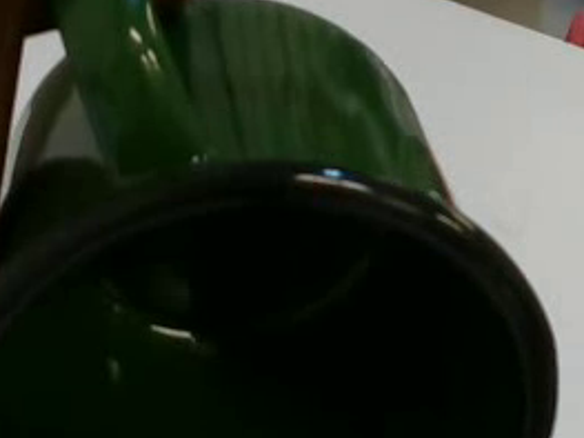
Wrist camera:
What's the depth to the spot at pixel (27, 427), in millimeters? The depth is 226 mm.
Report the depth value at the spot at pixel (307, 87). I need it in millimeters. That's 202 mm.
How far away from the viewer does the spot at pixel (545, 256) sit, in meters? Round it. 0.64 m from the camera.
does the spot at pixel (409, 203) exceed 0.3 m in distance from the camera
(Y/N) N
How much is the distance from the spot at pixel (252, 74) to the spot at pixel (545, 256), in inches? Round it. ~18 in
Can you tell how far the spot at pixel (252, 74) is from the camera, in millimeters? It's 199 mm away.
